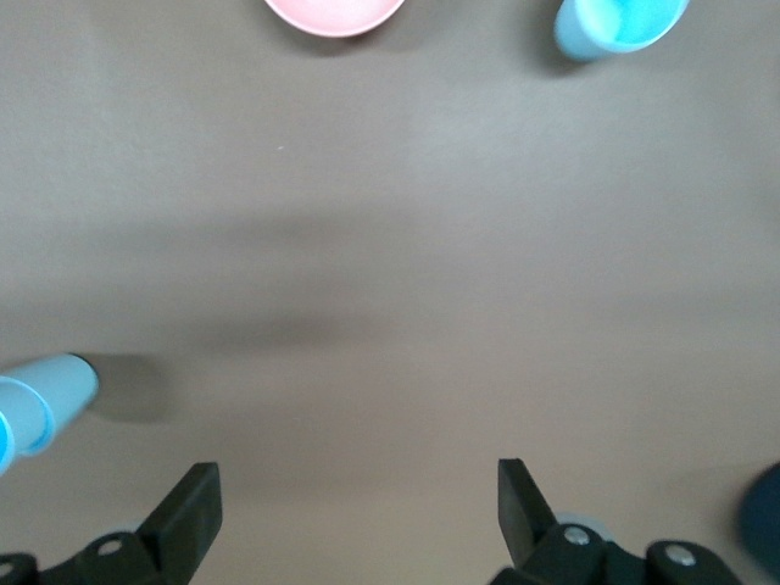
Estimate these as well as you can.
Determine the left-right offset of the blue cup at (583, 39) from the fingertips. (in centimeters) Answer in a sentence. With respect to the gripper tips, the lateral displacement of the blue cup at (583, 39) is 15.7 centimeters to the right.
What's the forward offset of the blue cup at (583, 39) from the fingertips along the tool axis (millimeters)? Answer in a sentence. Looking down the gripper's axis, the fingertips are behind the blue cup at (583, 39) by 217 millimeters.
